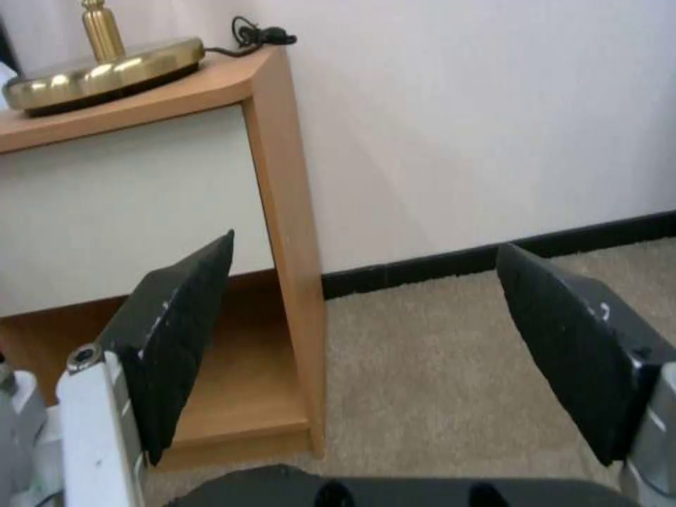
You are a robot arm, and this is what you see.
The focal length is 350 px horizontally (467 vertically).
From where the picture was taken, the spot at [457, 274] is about 81.5 cm away.
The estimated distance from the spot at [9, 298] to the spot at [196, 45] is 32.9 cm.
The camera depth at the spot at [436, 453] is 52.5 cm.
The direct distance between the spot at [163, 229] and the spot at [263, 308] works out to 34.7 cm.
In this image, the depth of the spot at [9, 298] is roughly 41.0 cm.
